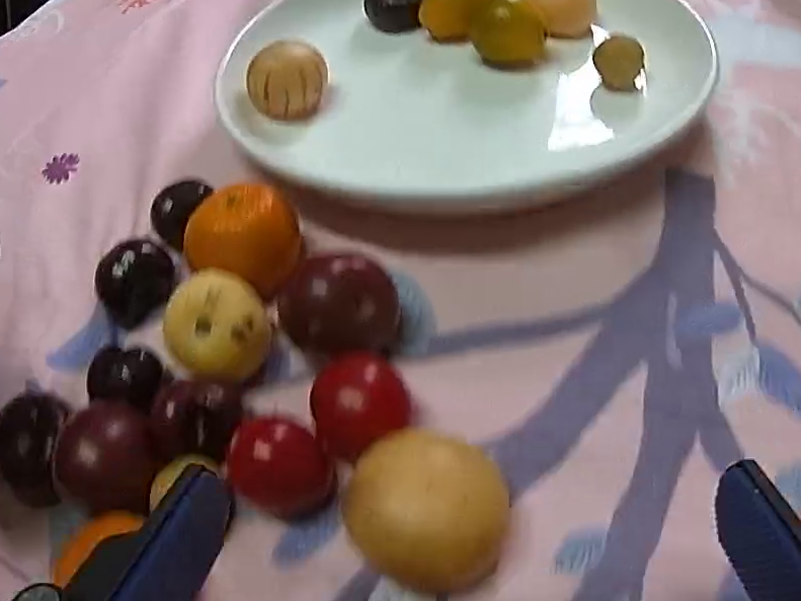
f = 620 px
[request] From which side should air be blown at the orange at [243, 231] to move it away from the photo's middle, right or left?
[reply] right
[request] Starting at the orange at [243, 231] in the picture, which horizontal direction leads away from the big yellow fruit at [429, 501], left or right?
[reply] left
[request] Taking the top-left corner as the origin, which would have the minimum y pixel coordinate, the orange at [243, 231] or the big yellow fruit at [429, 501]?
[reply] the orange
